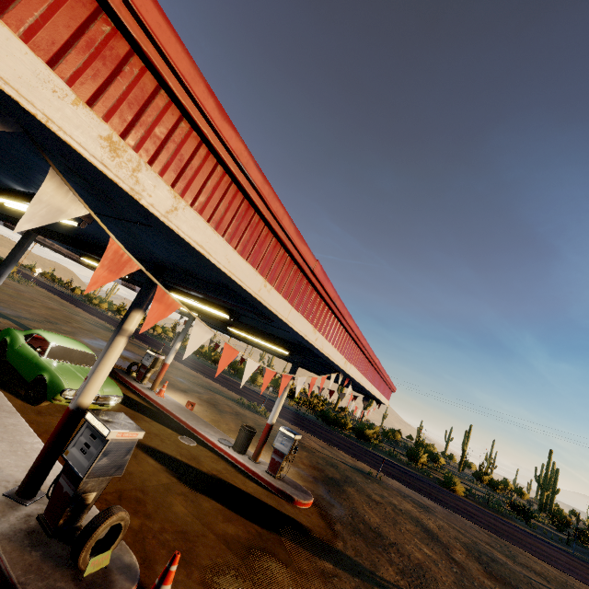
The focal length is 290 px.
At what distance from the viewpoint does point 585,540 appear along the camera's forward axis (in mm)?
27734

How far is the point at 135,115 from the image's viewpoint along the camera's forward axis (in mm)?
1540

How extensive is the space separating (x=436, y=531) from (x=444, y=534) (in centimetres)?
59

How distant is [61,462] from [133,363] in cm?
921

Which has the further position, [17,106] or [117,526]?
[117,526]

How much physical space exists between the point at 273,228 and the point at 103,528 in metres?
4.39

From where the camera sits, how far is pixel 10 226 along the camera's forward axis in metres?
11.0

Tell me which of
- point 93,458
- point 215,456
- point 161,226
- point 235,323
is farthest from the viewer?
point 215,456

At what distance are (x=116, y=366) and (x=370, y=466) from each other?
53.4ft

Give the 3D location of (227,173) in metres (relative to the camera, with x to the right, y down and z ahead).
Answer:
(-0.48, -0.87, 2.12)

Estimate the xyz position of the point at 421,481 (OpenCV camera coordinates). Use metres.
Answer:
(9.34, 13.72, 21.58)

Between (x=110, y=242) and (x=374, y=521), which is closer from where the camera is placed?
(x=110, y=242)

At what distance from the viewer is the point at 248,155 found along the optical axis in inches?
83.5

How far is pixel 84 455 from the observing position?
4.31 metres

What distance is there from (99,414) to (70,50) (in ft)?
16.1

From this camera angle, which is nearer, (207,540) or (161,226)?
(161,226)

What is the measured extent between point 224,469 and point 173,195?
985 cm

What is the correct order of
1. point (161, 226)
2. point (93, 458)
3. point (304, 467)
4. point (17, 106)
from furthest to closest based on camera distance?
point (304, 467), point (93, 458), point (161, 226), point (17, 106)

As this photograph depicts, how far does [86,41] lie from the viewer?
1300mm

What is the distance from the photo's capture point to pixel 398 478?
18688 mm

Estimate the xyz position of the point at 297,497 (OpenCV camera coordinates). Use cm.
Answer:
(10, 641, 930)

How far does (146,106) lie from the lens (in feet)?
5.16

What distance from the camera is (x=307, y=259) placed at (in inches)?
127
